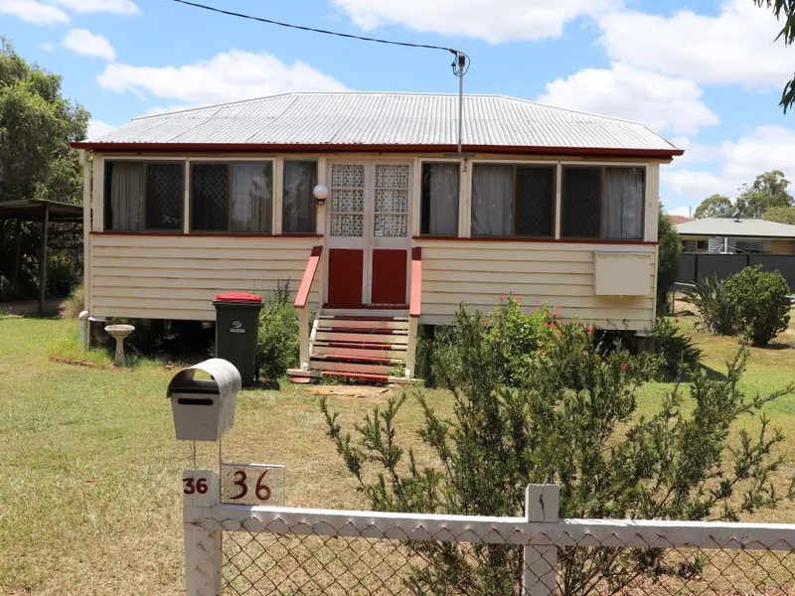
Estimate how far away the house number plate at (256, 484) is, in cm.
306.1
